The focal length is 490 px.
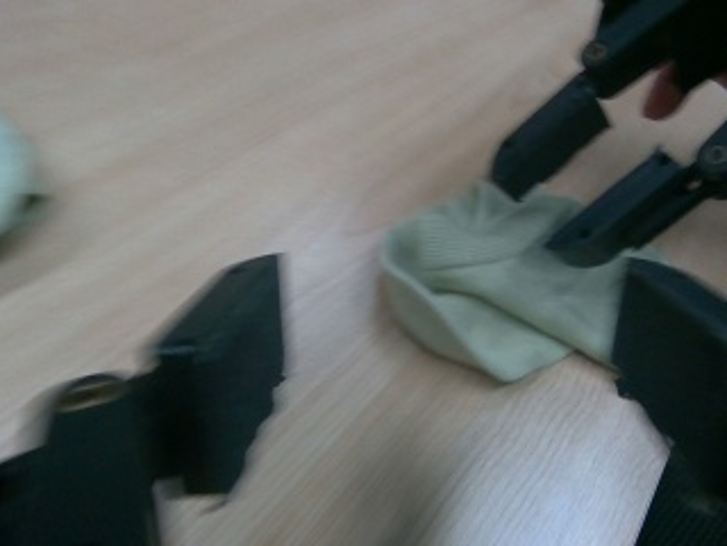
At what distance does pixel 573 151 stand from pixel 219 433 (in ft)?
0.439

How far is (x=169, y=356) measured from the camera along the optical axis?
6.6 centimetres

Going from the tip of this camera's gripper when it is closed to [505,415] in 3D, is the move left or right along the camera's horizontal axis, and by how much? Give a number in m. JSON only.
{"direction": "right", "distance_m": 0.022}

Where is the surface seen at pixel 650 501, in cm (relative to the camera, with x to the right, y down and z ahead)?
(8.3, 6.6, 13.6)

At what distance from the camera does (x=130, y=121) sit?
0.647ft

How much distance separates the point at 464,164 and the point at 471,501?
13.4 centimetres

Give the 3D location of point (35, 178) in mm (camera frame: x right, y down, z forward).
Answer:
(-110, -32, 174)

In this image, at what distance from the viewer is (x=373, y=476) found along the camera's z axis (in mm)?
127

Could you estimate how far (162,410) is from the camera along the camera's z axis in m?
0.068

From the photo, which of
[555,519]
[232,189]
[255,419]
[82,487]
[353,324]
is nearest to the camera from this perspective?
[82,487]

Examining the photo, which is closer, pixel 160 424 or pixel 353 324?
pixel 160 424

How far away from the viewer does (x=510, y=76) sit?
257 millimetres

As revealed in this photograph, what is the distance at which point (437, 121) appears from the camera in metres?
0.223

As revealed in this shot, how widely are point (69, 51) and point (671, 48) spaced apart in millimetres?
234

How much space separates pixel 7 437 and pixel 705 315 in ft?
0.492

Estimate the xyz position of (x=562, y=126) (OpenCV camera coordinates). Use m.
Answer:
(0.061, -0.045, 0.145)

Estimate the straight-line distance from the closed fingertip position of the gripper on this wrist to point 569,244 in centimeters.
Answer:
4.5

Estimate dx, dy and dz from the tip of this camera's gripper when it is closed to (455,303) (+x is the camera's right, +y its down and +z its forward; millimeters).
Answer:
(10, 3, 47)

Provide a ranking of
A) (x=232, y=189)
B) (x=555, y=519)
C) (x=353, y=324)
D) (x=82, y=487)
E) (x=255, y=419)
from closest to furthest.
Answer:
(x=82, y=487) → (x=255, y=419) → (x=555, y=519) → (x=353, y=324) → (x=232, y=189)

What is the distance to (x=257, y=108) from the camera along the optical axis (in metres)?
0.212

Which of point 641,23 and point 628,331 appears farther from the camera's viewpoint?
point 641,23

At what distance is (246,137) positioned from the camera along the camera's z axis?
0.200 m

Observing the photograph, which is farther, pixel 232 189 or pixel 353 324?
pixel 232 189

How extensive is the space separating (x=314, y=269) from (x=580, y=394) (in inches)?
3.67

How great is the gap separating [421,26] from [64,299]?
0.229 meters

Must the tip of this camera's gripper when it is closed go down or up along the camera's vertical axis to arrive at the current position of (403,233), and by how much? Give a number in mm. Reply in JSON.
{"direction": "up", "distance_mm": 20}

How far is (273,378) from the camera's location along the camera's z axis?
89mm
